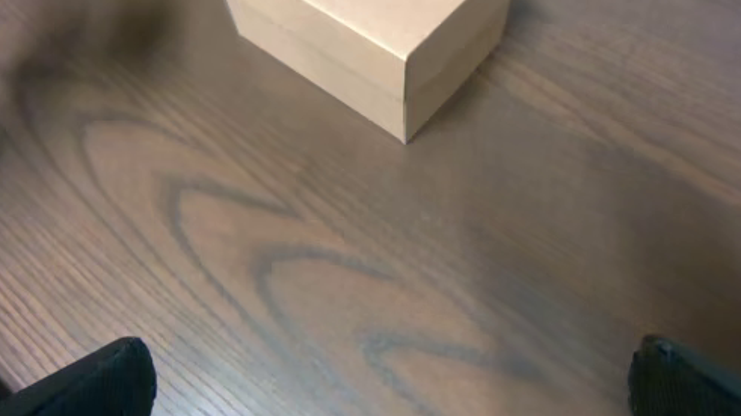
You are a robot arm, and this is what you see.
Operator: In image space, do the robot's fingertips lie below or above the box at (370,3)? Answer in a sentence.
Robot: The robot's fingertips appear below the box at (370,3) in the shot.
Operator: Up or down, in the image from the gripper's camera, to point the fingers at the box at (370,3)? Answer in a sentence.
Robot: In the camera picture, the jaws need to travel toward the box by going up.
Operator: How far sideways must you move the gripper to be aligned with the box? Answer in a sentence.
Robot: The left-right offset of the box with respect to the end effector is 0.5 inches left.
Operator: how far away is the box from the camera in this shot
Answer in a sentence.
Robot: The z-distance from the camera to the box is 12.1 inches.
